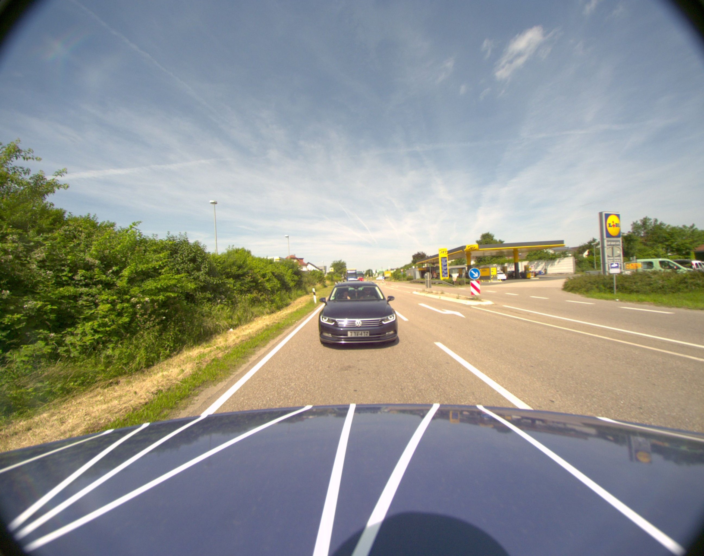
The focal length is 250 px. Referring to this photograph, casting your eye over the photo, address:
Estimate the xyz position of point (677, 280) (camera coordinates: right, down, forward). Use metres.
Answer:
(16.47, 0.00, 12.56)

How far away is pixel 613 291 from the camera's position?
1467 cm

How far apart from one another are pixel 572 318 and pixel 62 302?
573 inches

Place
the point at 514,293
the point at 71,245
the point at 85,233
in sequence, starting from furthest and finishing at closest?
the point at 514,293
the point at 85,233
the point at 71,245

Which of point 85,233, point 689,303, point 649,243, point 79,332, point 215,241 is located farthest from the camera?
point 649,243

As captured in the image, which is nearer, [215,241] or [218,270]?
[218,270]

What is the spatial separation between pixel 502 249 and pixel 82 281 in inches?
1785

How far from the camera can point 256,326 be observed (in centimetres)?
1062

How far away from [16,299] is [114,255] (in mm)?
1813

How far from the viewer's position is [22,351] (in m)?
4.89

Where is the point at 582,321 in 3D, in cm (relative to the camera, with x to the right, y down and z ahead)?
(754, 135, 814)

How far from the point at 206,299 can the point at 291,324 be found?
157 inches

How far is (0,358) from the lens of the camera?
470 cm

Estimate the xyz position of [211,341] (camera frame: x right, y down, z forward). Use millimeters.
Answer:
(-4935, 2107, 8590)

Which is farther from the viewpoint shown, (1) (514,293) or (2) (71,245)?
(1) (514,293)

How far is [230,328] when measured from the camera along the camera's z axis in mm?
10044

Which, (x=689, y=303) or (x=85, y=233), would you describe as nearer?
(x=85, y=233)

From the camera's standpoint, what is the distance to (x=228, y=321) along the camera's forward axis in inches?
409

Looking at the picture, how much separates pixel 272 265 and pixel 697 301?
23.5 metres

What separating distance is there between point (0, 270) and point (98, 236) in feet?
6.77

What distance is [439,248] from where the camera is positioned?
4168 centimetres

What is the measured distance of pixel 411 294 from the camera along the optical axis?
21.9m

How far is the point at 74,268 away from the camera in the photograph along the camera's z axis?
6.04 m
